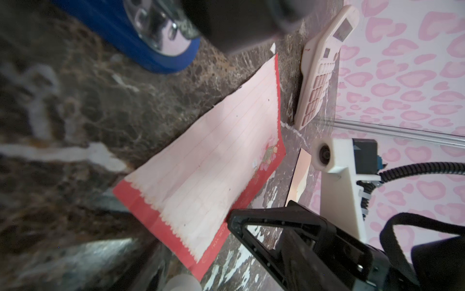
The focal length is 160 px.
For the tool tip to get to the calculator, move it 11.5 cm to the right, 9.1 cm up and 15.6 cm forward.
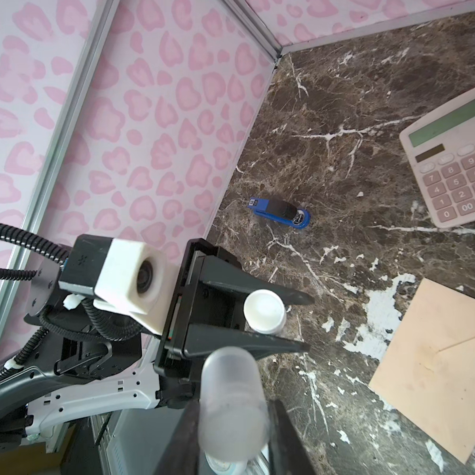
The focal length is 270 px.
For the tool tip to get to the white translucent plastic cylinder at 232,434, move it 0.1 cm to the right, 0.0 cm down and 1.4 cm back.
